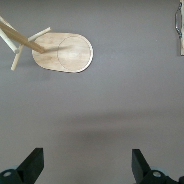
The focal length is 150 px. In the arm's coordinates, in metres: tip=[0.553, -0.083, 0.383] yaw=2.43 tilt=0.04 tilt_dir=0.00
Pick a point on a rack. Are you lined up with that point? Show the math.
Rack: pixel (21, 38)
Where the gripper would land: (98, 99)
Error right in the picture ≈ -0.188 m
Error up in the picture ≈ 0.183 m
Picture right, in the arm's axes = (cos(yaw), sin(yaw)) = (cos(2.43), sin(2.43)) = (-0.757, 0.653)
Picture up, in the arm's axes = (-sin(yaw), cos(yaw)) = (-0.653, -0.757)
Move = error right × picture right + error up × picture up = -0.188 × (-0.757, 0.653) + 0.183 × (-0.653, -0.757) = (0.023, -0.261) m
New position = tip + move = (0.553, -0.083) + (0.023, -0.261) = (0.576, -0.344) m
Length of the move = √(0.023² + (-0.261)²) = 0.262 m
Lined up (within 0.02 m)? 0.262 ≥ 0.02, so no
